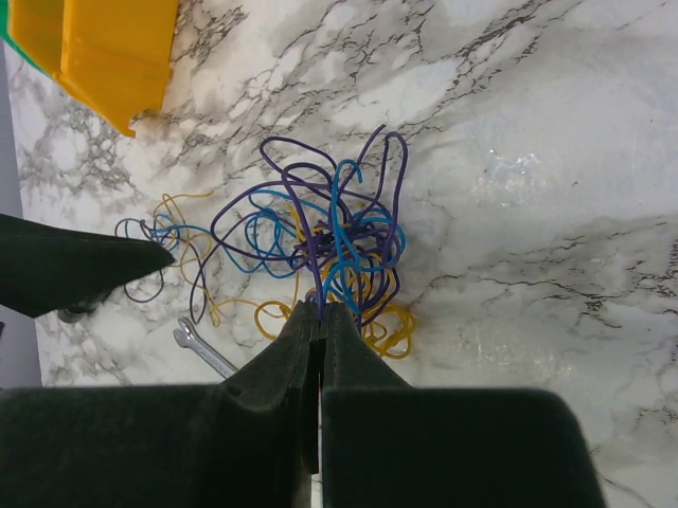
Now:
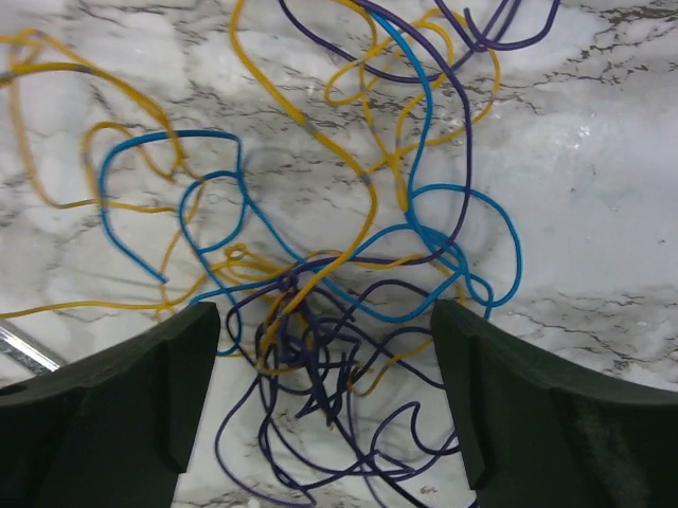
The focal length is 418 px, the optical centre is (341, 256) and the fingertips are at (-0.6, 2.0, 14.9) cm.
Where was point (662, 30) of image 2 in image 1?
[499, 43]
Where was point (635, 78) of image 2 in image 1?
[495, 80]
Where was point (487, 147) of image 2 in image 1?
[419, 164]
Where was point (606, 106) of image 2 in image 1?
[484, 105]
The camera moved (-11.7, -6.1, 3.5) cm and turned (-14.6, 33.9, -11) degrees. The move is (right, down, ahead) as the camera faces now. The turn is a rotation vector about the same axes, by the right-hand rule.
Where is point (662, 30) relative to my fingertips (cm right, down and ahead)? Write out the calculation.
Match in image 1: (499, 43)
Lens distortion: small
Without the rotation = (499, 43) rotated by (14.6, -33.9, 11) degrees = (301, -77)
Shift in x = 301 - 662 = -361 px
Pixels from centre = 301 - 341 = -40 px
Depth = (focal length * move right - pixels from centre * move ahead) / shift = (418 * (-11.7) - (-40) * 3.5) / (-361) = (-4890.6 - (-140)) / (-361) = -4750.6 / (-361) = 13.2 cm
Right of the camera ≈ 10.3 cm
Down from the camera ≈ -7.2 cm
From the fingertips = (right, down, depth) - fingertips = (10.3, -7.2, 13.2) - (-0.6, 2.0, 14.9) = (10.9, -9.2, -1.7) cm
Between the fingers? no
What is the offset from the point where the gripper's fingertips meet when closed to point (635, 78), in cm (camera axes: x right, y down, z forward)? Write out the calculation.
Match in image 1: (495, 80)
Lens distortion: small
Without the rotation = (495, 80) rotated by (14.6, -33.9, 11) degrees = (288, -36)
Shift in x = 288 - 635 = -347 px
Pixels from centre = 288 - 341 = -53 px
Depth = (focal length * move right - pixels from centre * move ahead) / shift = (418 * (-11.7) - (-53) * 3.5) / (-347) = (-4890.6 - (-185.5)) / (-347) = -4705.1 / (-347) = 13.6 cm
Right of the camera = (x - centre x) * depth / focal length = (635 - 341) * 13.6 / 418 = 9.6 cm
Down from the camera = (y - centre y) * depth / focal length = (78 - 256) * 13.6 / 418 = -5.8 cm
From the fingertips = (right, down, depth) - fingertips = (9.6, -5.8, 13.6) - (-0.6, 2.0, 14.9) = (10.2, -7.8, -1.3) cm
Between the fingers? no
